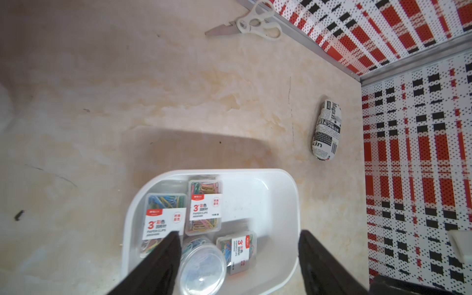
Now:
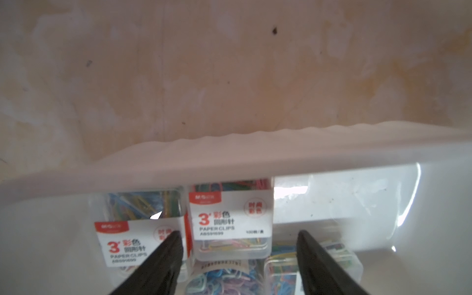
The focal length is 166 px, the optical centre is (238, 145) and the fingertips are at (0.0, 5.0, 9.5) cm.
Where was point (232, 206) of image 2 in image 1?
[207, 201]
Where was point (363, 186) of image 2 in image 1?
[253, 201]
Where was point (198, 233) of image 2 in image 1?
[192, 216]
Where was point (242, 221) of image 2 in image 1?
[210, 209]
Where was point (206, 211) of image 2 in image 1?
[197, 203]
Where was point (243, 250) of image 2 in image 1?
[208, 230]
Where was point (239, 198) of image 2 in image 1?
[210, 197]
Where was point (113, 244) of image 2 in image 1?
[151, 223]
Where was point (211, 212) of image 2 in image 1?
[199, 204]
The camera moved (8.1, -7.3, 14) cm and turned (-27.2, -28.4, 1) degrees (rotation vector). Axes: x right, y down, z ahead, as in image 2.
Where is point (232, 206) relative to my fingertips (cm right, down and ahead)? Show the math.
Match in image 1: (207, 201)
Lens distortion: small
With the camera's turn undone = (207, 201) rotated by (27.2, 28.4, -1) degrees = (293, 119)
Parallax in y = 119 - 206 = -87 px
Pixels from centre = 119 - 145 = -26 px
Depth = (focal length · move down - pixels from centre · move ahead) / parallax = (166 · (-7.3) - (-26) · 14) / (-87) = (-1211.8 - (-364)) / (-87) = -847.8 / (-87) = 9.7 cm
Right of the camera ≈ -0.3 cm
Down from the camera ≈ 3.3 cm
Offset = (right, down, depth) - fingertips = (-0.3, 3.3, 9.7) - (0.0, 5.0, 9.5) = (-0.3, -1.7, 0.2) cm
If I closed now, would that point be between the fingertips? maybe
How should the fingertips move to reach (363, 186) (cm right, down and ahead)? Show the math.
Match in image 1: (253, 201)
Lens distortion: small, but non-square pixels can throw off triangulation
Depth by eye ≈ 11.8 cm
Right of the camera ≈ 8.9 cm
Down from the camera ≈ 2.7 cm
Offset = (right, down, depth) - fingertips = (8.9, 2.7, 11.8) - (0.0, 5.0, 9.5) = (8.9, -2.3, 2.3) cm
If I closed now, would that point be between the fingertips? no
